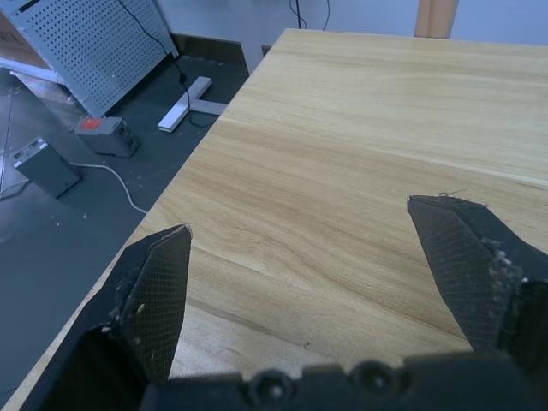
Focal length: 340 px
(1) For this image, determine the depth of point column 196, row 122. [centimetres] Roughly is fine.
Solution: 128 centimetres
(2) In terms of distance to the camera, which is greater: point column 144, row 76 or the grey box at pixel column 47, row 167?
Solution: point column 144, row 76
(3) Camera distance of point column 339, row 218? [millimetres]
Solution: 159 millimetres
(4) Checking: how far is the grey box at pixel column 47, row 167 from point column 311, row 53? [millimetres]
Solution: 1132 millimetres
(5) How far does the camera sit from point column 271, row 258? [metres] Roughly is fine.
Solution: 0.16 metres
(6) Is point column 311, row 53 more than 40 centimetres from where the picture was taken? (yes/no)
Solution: no
